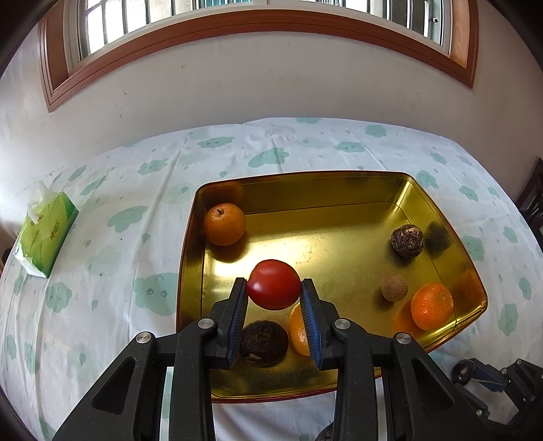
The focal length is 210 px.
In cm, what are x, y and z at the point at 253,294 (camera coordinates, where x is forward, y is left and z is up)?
(10.8, 1.1, -3.5)

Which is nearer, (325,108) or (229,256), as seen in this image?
(229,256)

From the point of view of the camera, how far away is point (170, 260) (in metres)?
0.190

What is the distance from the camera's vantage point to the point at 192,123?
497 millimetres

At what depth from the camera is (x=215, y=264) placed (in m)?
0.187

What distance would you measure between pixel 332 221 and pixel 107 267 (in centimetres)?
26.1

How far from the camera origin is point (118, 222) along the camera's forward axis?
0.739 feet

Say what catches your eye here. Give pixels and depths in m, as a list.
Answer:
- orange (298,330): 0.120 m
- gold-lined TOFFEE tin (339,189): 0.214 m
- dark wrinkled fruit (264,342): 0.122 m
- red tomato (273,288): 0.104 m

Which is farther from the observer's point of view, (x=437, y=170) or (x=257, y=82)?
(x=257, y=82)

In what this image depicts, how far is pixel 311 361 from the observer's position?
5.14 inches

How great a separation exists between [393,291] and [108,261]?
291mm

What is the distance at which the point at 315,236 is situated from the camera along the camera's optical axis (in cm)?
20.7

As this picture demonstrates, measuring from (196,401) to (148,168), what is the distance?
1.198 feet

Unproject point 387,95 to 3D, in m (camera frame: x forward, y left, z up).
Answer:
(0.460, -0.342, 0.403)

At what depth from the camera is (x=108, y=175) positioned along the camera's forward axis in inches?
12.16

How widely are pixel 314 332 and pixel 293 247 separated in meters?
0.124

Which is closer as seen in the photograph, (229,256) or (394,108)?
(229,256)

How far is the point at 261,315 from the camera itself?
156 millimetres
